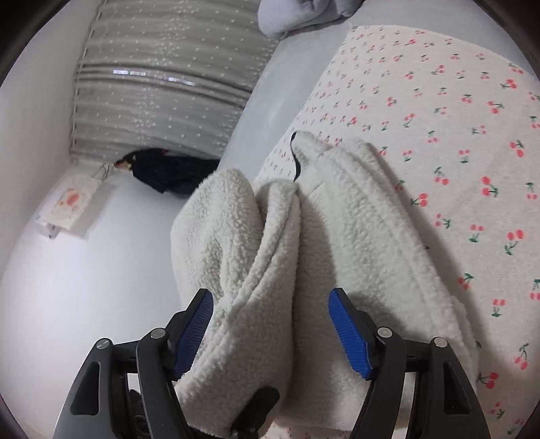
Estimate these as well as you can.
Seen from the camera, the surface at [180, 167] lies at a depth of two hundred three centimetres.
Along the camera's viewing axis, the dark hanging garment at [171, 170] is one hundred ninety-nine centimetres out.
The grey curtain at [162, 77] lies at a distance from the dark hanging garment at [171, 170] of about one hundred five centimetres.
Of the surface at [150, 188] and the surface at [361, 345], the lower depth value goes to the surface at [361, 345].
